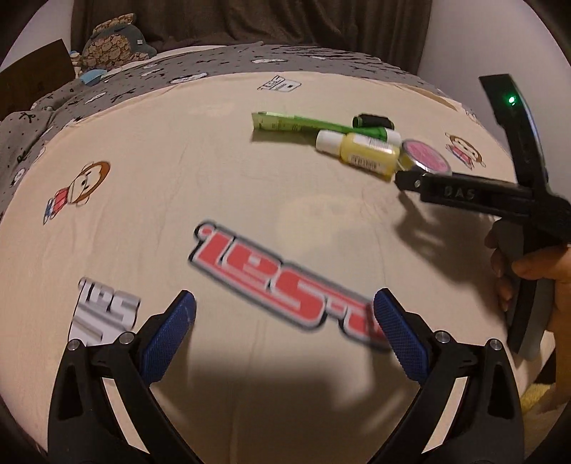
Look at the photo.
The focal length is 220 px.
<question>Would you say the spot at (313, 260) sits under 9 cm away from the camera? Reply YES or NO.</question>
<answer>NO</answer>
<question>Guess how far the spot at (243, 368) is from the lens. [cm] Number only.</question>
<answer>9.5</answer>
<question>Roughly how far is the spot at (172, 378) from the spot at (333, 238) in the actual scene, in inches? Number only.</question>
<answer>5.3</answer>
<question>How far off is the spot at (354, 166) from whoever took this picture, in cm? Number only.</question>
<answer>19.9</answer>
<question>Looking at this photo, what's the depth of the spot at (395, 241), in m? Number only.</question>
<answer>0.150</answer>
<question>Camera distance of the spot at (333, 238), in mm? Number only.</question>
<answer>148</answer>
